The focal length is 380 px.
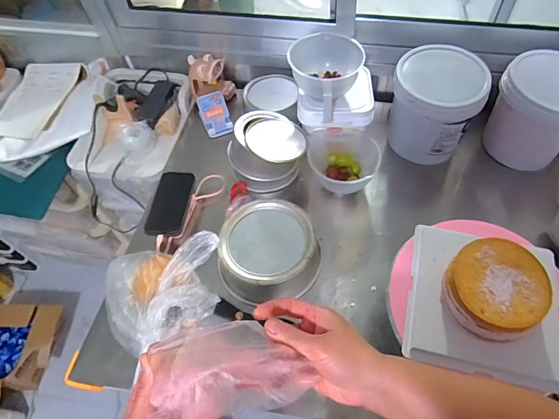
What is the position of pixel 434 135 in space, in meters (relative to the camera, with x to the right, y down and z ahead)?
(0.339, -0.162, 0.800)

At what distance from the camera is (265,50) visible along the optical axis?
3.465ft

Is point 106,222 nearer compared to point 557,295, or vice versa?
point 557,295

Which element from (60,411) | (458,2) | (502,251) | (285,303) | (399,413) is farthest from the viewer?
(458,2)

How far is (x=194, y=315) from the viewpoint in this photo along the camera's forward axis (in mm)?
688

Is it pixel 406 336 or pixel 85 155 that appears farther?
pixel 85 155

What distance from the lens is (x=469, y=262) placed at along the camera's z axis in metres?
0.524

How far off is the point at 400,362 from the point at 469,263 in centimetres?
23.3

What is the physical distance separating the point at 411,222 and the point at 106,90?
871 mm

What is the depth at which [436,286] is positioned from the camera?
580 mm

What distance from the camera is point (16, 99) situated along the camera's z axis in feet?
3.682

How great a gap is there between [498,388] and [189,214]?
0.660m

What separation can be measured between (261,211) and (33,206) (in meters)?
0.575

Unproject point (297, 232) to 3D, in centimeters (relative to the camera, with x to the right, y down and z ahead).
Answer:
(3.5, 4.3, 72.3)

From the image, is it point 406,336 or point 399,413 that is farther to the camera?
point 406,336

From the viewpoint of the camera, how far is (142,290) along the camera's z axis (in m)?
0.677

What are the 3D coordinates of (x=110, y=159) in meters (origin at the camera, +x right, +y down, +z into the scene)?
(-0.402, -0.121, 0.957)

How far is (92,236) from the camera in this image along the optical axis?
123.1 centimetres

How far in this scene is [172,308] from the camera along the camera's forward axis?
677 mm

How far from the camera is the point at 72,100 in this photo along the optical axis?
41.68 inches

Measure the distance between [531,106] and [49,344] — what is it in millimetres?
1558

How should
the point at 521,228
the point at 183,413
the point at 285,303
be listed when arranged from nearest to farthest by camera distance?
the point at 183,413 < the point at 285,303 < the point at 521,228

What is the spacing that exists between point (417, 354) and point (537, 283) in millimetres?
197
